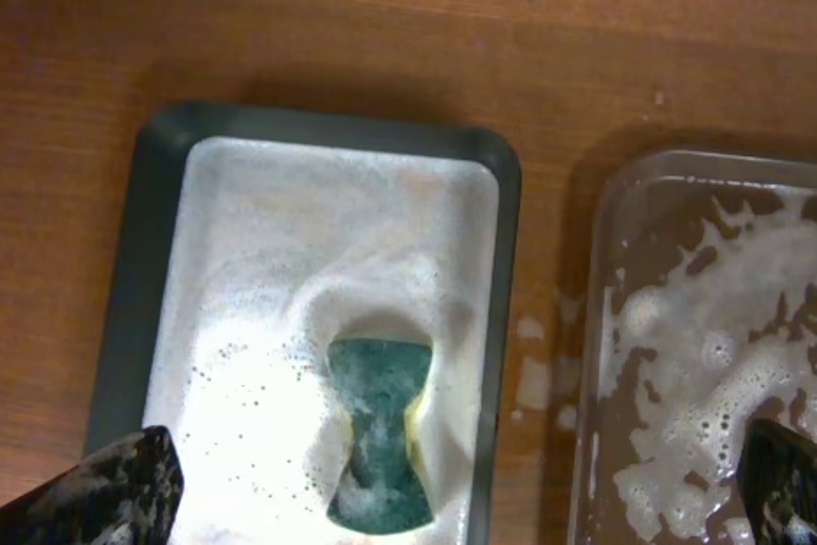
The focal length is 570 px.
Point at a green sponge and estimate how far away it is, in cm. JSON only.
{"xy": [378, 507], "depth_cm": 26.0}
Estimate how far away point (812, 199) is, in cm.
31.1
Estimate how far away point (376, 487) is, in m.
0.261
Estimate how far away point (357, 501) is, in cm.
26.3
